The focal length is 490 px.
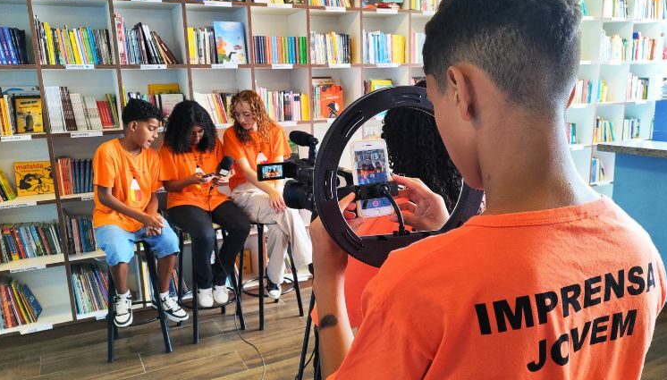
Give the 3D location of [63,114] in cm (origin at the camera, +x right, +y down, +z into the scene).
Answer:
(-161, -45, 287)

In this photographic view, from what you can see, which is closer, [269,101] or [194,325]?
[194,325]

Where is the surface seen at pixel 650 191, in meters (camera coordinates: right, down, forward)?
(1.83, 0.01, 2.86)

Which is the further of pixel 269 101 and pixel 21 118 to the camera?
pixel 269 101

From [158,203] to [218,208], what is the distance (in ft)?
1.57

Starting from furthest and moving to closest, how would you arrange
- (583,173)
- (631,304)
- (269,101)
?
(583,173)
(269,101)
(631,304)

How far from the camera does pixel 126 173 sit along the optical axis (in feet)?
8.94

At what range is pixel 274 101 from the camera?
342 cm

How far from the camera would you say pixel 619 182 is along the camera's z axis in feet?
9.95

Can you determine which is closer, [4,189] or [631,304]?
[631,304]

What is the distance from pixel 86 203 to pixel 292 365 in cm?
176

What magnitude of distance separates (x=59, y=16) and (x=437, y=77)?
315 cm

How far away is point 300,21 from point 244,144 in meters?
0.99

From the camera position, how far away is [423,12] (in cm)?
378

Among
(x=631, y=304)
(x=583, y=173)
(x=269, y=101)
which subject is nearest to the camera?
(x=631, y=304)

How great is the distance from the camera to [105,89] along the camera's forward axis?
3.13 m

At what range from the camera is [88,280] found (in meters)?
2.98

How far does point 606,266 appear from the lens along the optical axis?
20.4 inches

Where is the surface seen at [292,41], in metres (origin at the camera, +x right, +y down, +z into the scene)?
(-0.28, -1.03, 3.39)

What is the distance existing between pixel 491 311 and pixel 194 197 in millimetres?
2693

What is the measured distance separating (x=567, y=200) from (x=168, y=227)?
258cm

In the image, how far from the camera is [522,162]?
523mm

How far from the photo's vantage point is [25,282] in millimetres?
3059
